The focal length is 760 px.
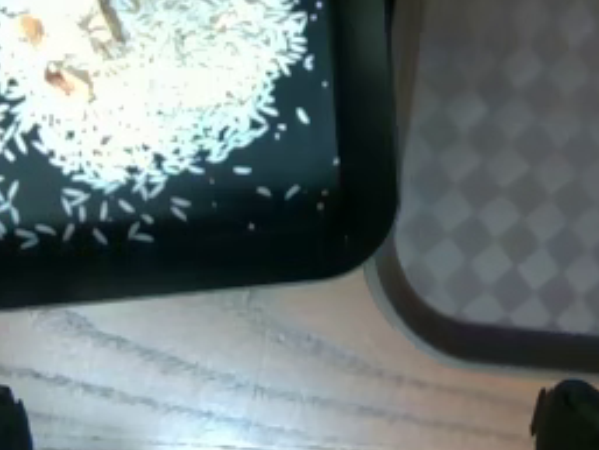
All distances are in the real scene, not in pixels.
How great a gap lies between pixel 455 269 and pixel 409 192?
0.03m

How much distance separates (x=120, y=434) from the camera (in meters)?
0.27

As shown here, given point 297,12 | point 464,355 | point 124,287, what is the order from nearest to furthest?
1. point 124,287
2. point 297,12
3. point 464,355

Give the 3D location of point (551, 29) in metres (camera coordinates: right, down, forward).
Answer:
(0.090, -0.070, 0.267)

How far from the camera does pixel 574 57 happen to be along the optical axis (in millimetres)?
270

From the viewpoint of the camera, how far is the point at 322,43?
25.7 cm

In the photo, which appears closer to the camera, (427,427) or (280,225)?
(280,225)

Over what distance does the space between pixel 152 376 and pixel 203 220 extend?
0.192ft

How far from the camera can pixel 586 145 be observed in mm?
276

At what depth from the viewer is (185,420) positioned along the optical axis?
27.4cm

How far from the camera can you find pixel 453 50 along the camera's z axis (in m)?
0.26

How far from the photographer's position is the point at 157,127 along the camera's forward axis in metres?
0.25

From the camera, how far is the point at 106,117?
0.816 ft

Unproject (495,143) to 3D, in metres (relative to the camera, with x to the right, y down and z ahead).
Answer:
(0.070, -0.030, 0.272)

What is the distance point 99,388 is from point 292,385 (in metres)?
0.07

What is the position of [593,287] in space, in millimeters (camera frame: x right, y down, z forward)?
(108, 23, 285)

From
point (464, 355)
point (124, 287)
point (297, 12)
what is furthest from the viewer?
point (464, 355)

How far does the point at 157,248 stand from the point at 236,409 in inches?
2.58

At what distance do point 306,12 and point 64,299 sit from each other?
122 millimetres

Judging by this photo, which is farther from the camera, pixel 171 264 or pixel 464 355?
pixel 464 355

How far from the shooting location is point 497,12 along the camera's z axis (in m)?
0.26

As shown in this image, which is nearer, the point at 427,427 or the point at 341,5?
the point at 341,5

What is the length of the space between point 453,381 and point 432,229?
0.06 meters
